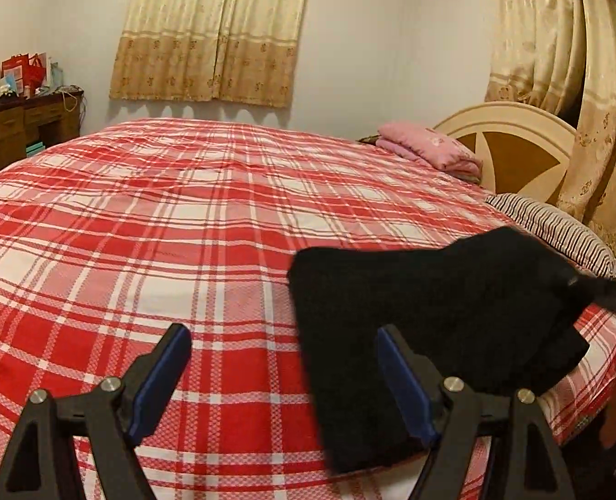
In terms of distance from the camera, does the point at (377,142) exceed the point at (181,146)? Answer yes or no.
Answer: Yes.
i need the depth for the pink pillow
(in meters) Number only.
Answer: 1.26
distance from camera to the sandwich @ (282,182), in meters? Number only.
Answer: No sandwich in this image.
